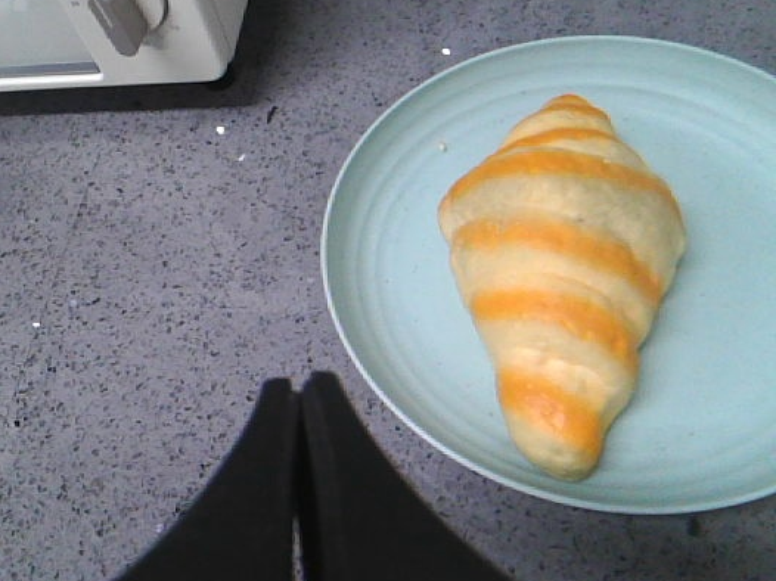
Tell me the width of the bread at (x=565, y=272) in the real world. 7.7 cm
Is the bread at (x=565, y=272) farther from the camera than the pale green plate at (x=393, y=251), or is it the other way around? the pale green plate
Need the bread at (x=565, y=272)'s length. 11.5 cm
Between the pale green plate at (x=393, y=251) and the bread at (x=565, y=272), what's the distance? 8.1 cm
